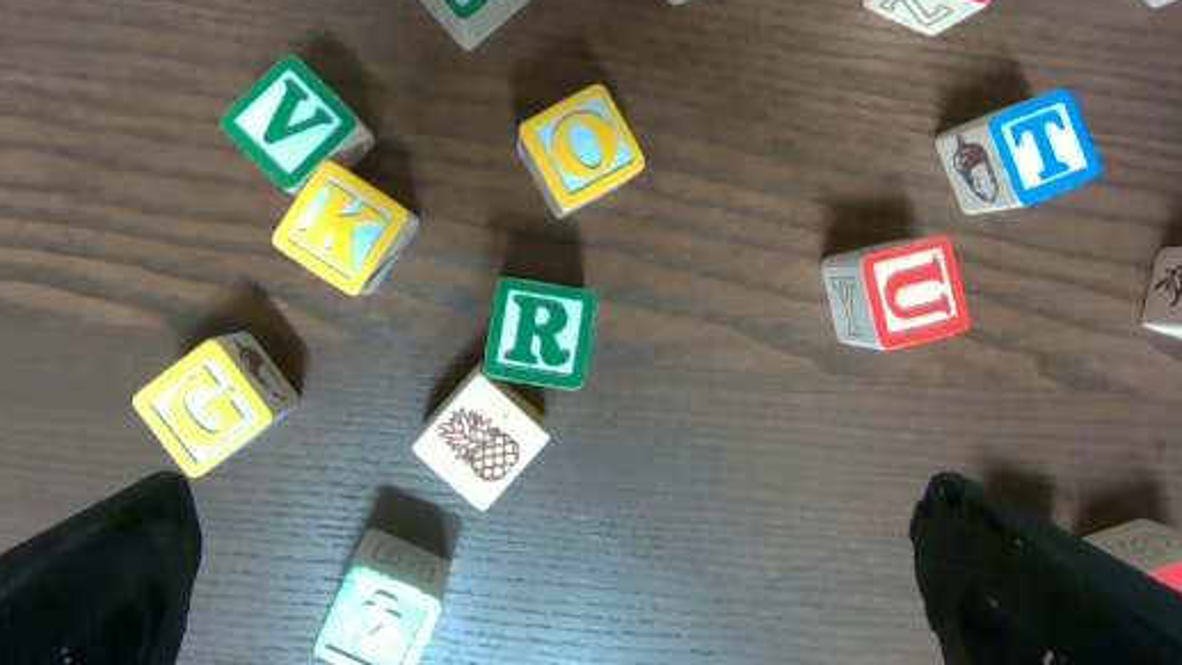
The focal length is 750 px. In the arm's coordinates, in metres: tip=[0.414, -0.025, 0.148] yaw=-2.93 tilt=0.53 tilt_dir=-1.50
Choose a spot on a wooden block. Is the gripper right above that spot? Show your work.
Wooden block: at (211, 403)
Spot straight below the gripper: (512, 397)
Gap right in the image: about -0.087 m
Gap up in the image: about -0.003 m
Image right, in the arm's axes = (cos(yaw), sin(yaw)) = (cos(-2.93), sin(-2.93)) = (-0.978, -0.210)
Image up, in the arm's axes = (-sin(yaw), cos(yaw)) = (0.210, -0.978)
Move = gap right * image right + gap up * image up = -0.087 * (-0.978, -0.210) + (-0.003) * (0.210, -0.978) = (0.084, 0.021) m
New position = tip + move = (0.414, -0.025) + (0.084, 0.021) = (0.498, -0.004) m
Length of the move = sqrt(0.084^2 + 0.021^2) = 0.087 m
Lined up (within 0.02 m)? 0.087 >= 0.02, so no
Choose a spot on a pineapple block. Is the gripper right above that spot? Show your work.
Pineapple block: at (485, 435)
Spot straight below the gripper: (512, 397)
Gap right in the image: about -0.008 m
Gap up in the image: about -0.012 m
Image right, in the arm's axes = (cos(yaw), sin(yaw)) = (cos(-2.93), sin(-2.93)) = (-0.978, -0.210)
Image up, in the arm's axes = (-sin(yaw), cos(yaw)) = (0.210, -0.978)
Move = gap right * image right + gap up * image up = -0.008 * (-0.978, -0.210) + (-0.012) * (0.210, -0.978) = (0.005, 0.013) m
New position = tip + move = (0.414, -0.025) + (0.005, 0.013) = (0.419, -0.012) m
Length of the move = sqrt(0.005^2 + 0.013^2) = 0.014 m
Lined up (within 0.02 m)? 0.014 < 0.02, so yes
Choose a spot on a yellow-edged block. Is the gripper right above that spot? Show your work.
Yellow-edged block: at (344, 231)
Spot straight below the gripper: (512, 397)
Gap right in the image: about -0.050 m
Gap up in the image: about 0.048 m
Image right, in the arm's axes = (cos(yaw), sin(yaw)) = (cos(-2.93), sin(-2.93)) = (-0.978, -0.210)
Image up, in the arm's axes = (-sin(yaw), cos(yaw)) = (0.210, -0.978)
Move = gap right * image right + gap up * image up = -0.050 * (-0.978, -0.210) + 0.048 * (0.210, -0.978) = (0.059, -0.036) m
New position = tip + move = (0.414, -0.025) + (0.059, -0.036) = (0.473, -0.061) m
Length of the move = sqrt(0.059^2 + (-0.036)^2) = 0.069 m
Lined up (within 0.02 m)? 0.069 >= 0.02, so no
